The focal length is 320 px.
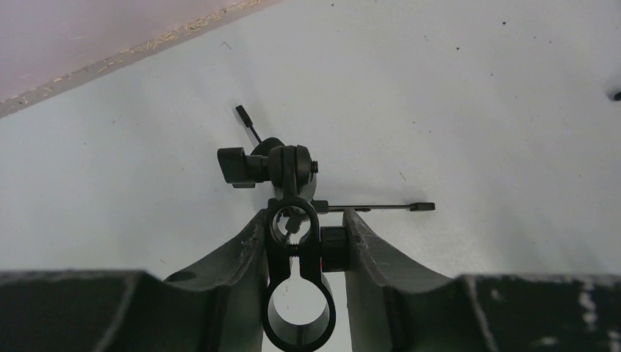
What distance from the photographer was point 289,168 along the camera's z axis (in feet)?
0.416

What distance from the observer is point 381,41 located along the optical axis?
13.55 inches

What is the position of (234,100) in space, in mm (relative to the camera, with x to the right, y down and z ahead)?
(-79, -79, 331)

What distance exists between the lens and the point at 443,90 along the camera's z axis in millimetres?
332

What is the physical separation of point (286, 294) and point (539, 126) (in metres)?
0.307

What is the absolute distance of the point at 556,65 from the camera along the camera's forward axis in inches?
13.25

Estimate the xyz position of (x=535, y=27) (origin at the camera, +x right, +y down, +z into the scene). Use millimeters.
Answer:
(250, -165, 346)

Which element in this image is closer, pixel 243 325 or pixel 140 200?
pixel 243 325

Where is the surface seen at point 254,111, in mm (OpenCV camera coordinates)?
(-58, -67, 329)

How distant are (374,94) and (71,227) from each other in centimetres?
32.9

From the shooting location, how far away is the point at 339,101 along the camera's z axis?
330mm

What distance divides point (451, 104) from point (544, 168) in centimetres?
11.2

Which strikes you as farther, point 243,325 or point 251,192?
point 251,192

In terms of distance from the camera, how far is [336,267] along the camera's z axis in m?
0.120

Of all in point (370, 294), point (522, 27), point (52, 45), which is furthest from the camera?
point (522, 27)

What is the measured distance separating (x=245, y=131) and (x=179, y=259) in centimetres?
13.9

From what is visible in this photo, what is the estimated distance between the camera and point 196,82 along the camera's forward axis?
1.102 ft

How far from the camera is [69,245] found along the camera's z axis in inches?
11.90

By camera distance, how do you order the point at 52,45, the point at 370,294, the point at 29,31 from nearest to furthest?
the point at 370,294 → the point at 29,31 → the point at 52,45

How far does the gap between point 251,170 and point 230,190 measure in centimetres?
17.9

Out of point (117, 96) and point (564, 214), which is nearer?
point (564, 214)

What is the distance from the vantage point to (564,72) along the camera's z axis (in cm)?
33.5

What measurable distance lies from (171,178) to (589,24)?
481 millimetres
